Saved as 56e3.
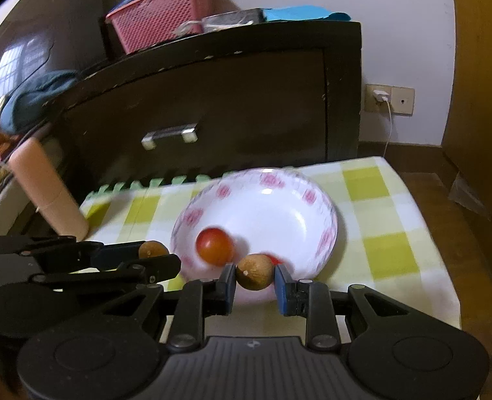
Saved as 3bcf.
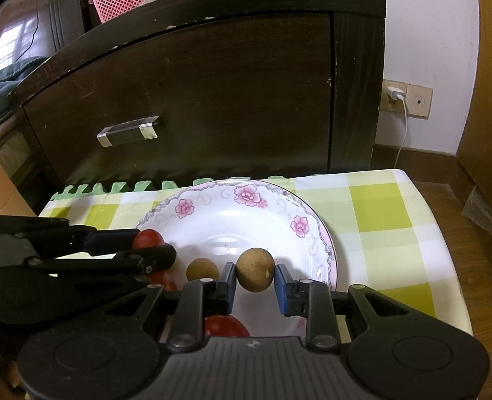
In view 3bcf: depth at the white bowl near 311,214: 19 cm.
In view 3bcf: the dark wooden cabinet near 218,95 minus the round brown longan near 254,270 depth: 9 cm.
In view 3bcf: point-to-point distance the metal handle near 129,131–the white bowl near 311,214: 22 cm.
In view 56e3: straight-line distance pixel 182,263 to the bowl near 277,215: 13 cm.
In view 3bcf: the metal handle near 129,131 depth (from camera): 25 cm.
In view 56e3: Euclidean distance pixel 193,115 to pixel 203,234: 18 cm.
